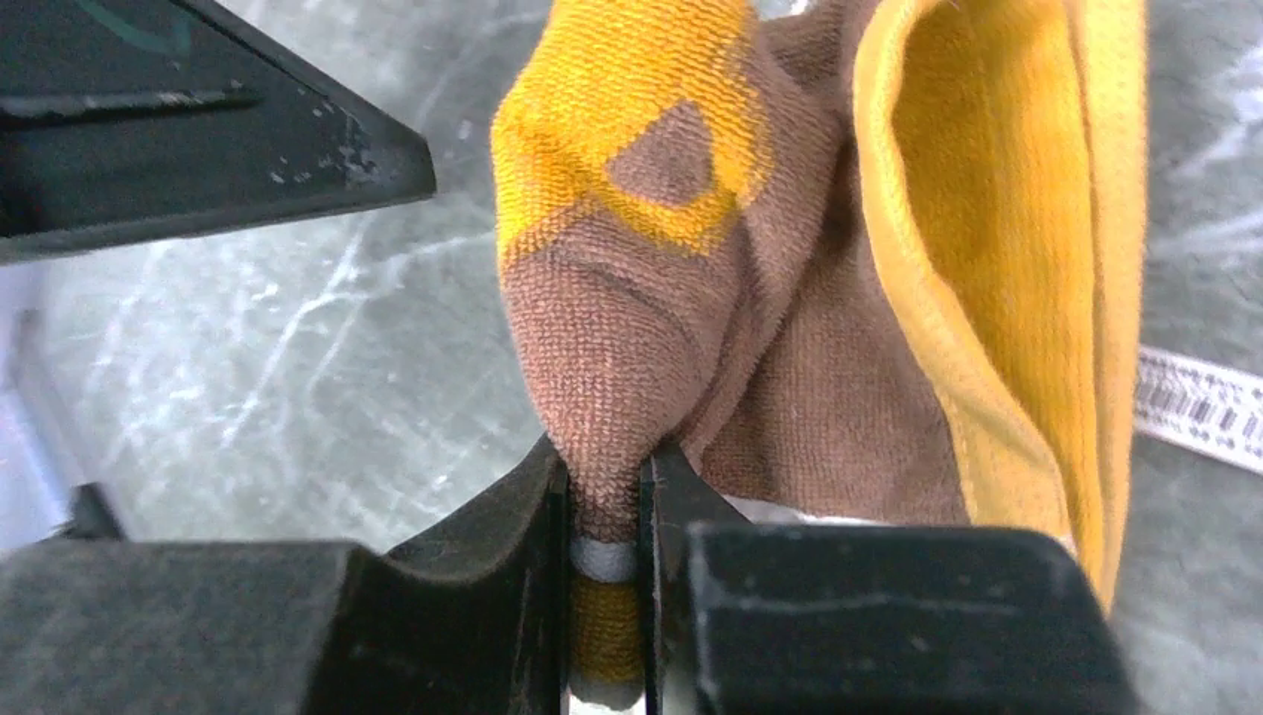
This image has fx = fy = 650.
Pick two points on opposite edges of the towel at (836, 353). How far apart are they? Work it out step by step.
True size: about 11.4 cm
Opposite edges: (519, 353), (1135, 353)
Size in the image = 1135 - 519 = 616 px
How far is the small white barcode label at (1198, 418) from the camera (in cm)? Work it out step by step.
True size: about 1.6 cm
Opposite edges: (1190, 449), (1214, 364)
Size in the image = sqrt((1214 - 1190)^2 + (449 - 364)^2) = 88 px
Distance = focal length * true size / size in the image = 650 * 1.6 / 88 = 11.8 cm
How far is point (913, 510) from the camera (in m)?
0.141
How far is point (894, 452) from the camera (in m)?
0.143
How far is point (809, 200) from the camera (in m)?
0.134
